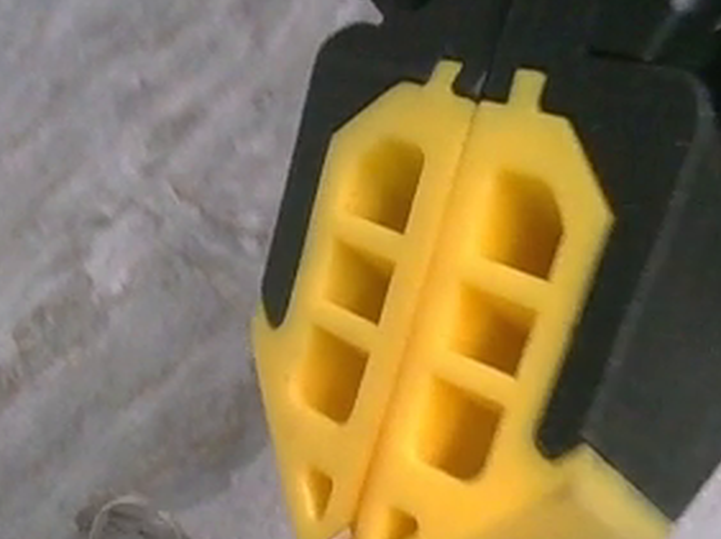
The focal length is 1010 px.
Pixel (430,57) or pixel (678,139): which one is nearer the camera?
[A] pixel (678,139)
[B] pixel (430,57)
A
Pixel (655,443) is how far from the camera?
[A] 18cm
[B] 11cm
B
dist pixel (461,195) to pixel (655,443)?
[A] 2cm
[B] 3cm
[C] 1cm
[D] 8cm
B
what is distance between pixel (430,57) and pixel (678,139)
3cm
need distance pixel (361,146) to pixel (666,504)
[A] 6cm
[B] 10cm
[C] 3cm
A
